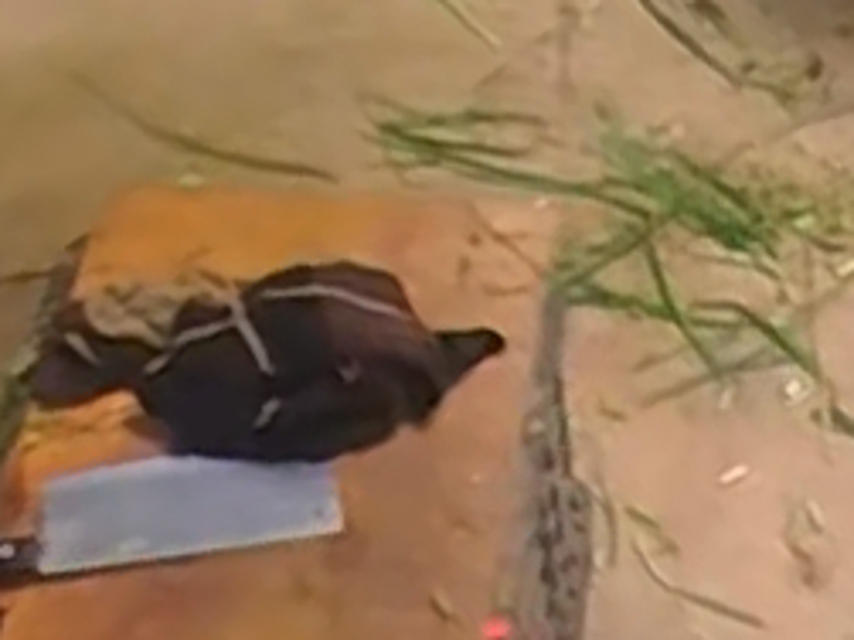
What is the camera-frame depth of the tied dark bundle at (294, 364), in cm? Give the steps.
Edge pixels: (29, 399), (501, 334)
Real size across the view ≈ 27.8 cm
Size in pixels = sqrt((501 - 29)^2 + (399 - 334)^2) = 476 px
Focal length ≈ 1930 px
Distance from the camera = focal length * real size / size in pixels = 1930 * 27.8 / 476 = 112.7 cm
